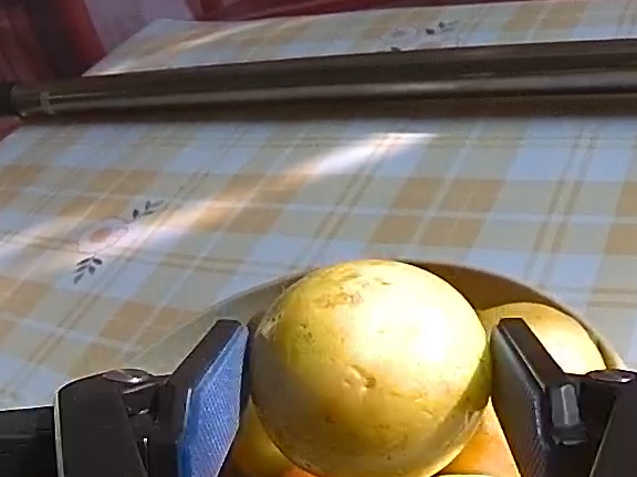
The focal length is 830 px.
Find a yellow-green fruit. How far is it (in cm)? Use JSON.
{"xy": [367, 362], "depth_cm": 12.4}
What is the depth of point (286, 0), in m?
0.796
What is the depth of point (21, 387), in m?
0.340
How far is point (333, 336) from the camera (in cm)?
12.7
